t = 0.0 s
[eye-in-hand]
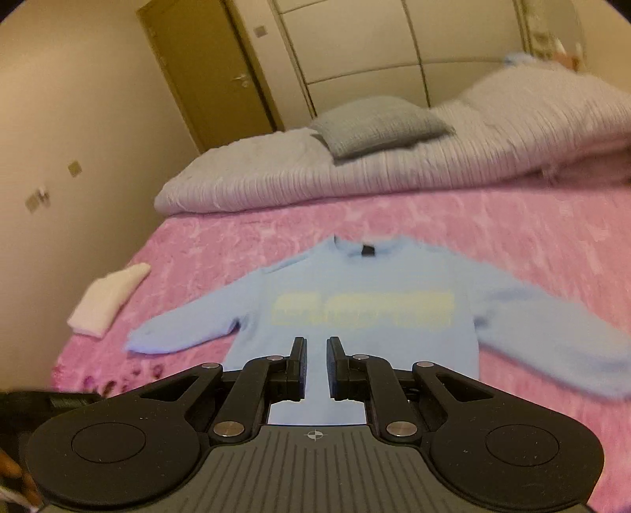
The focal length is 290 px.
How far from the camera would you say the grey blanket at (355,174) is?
76.7 cm.
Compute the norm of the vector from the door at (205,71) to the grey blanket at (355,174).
177.2 cm.
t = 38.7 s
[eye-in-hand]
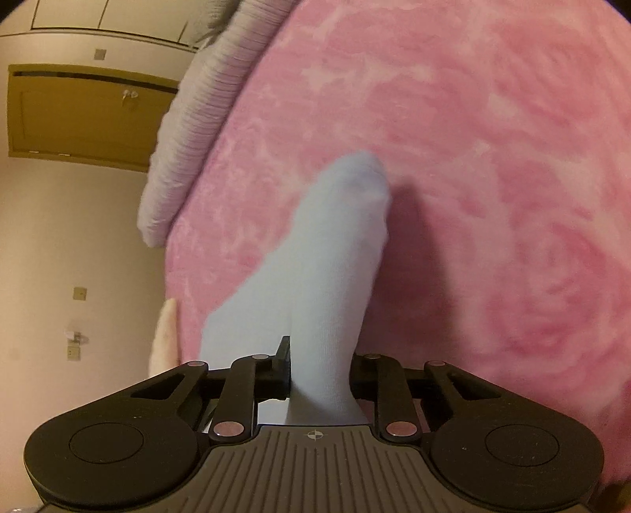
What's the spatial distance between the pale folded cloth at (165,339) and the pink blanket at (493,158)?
81.5 cm.
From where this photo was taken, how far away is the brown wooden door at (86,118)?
144.0 cm.
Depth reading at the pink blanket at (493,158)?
13.3 cm.
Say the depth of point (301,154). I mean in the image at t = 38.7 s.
31.8 cm.
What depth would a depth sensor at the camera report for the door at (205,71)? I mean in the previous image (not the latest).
169.0 cm.
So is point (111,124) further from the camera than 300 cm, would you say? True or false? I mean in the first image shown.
False.
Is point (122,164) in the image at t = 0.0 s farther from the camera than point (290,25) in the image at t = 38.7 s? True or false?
True.
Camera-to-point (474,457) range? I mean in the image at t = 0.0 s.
4.3 cm.
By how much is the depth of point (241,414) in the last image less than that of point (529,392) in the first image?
23.5 cm.
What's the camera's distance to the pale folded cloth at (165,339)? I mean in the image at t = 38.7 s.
71.9 cm.
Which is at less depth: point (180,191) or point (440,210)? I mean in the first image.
Point (440,210).
